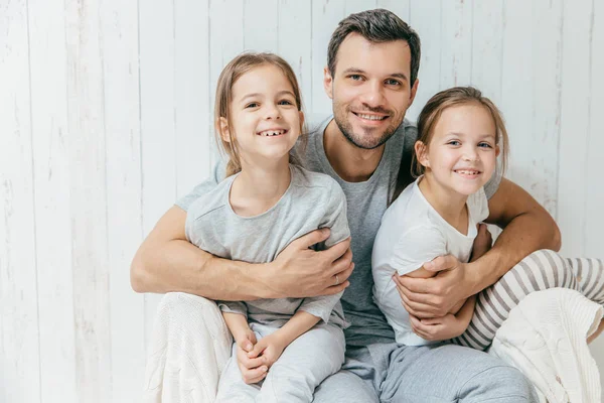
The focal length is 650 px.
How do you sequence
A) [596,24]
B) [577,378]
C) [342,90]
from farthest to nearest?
1. [596,24]
2. [342,90]
3. [577,378]

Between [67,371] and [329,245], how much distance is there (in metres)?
1.28

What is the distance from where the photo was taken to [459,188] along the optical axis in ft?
5.33

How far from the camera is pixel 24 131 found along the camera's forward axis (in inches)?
89.4

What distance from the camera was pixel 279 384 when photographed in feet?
4.75

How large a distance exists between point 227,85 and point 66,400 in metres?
1.46

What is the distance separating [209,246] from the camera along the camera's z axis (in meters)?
1.66

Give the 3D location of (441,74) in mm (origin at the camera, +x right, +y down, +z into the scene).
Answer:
(463, -423, 2174)

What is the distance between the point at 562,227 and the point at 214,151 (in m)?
1.22

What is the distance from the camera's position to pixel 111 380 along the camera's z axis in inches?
93.2

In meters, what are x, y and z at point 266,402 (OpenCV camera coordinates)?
(-0.08, 0.44, 1.42)

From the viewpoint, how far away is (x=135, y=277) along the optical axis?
5.80 ft

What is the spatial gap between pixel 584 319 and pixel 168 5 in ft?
5.17

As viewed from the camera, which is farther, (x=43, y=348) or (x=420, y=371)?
(x=43, y=348)

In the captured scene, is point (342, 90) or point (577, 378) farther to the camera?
point (342, 90)

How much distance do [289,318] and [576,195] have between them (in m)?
1.16

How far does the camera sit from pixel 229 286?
161cm

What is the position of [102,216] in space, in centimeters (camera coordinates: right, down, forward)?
(-70, 5, 228)

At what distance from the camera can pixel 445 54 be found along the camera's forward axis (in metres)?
2.17

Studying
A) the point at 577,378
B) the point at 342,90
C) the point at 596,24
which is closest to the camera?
the point at 577,378

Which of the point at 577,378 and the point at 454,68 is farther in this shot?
the point at 454,68

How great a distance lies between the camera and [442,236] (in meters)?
1.63

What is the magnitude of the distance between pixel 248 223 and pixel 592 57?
4.40 feet
